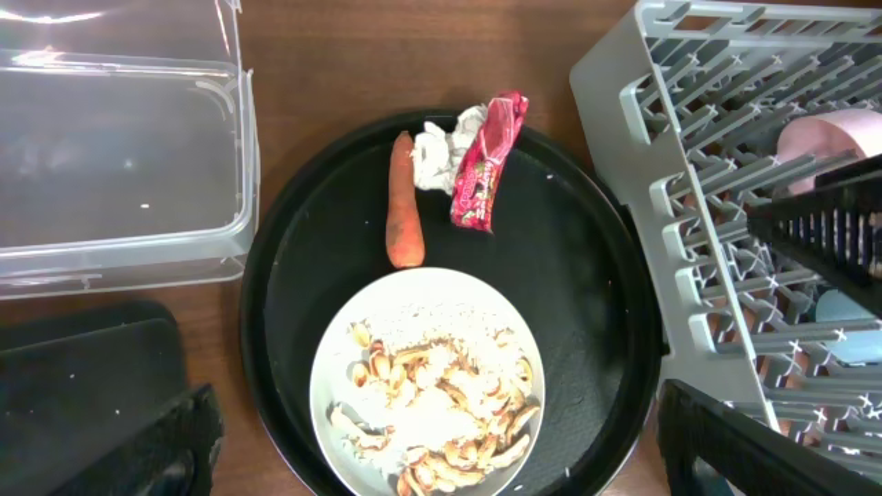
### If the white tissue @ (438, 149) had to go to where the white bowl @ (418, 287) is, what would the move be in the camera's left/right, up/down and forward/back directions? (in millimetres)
17 mm to the left / 120 mm down / 32 mm back

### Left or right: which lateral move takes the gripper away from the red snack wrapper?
left

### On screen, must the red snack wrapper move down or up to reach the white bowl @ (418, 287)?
down

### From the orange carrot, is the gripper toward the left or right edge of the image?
right

